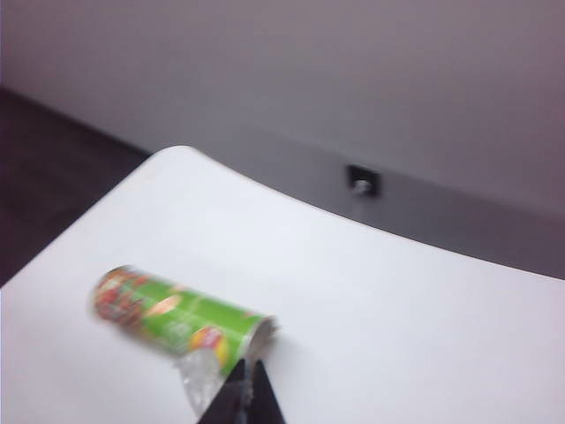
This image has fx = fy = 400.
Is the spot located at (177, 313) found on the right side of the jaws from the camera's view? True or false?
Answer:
false
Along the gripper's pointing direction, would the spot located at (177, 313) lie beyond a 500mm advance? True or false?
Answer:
false
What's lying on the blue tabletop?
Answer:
The tabletop is white, not blue, and a green can is lying on it.
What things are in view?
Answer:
A green can with red patches, a white table, a grey wall or panel, a small black object behind the table, and the gripper's tips.
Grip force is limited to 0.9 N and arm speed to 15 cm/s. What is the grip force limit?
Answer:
The grip force limit is 0.9 N.
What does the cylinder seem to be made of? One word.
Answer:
Metal
